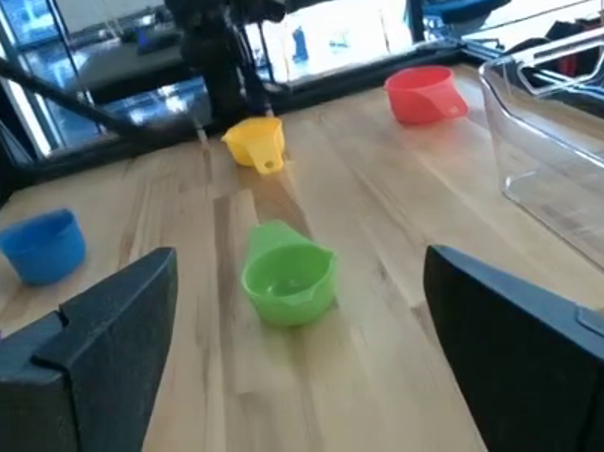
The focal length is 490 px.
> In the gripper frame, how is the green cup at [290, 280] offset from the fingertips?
right 12 millimeters; down 147 millimeters; forward 232 millimeters
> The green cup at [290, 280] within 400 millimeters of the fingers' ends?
yes
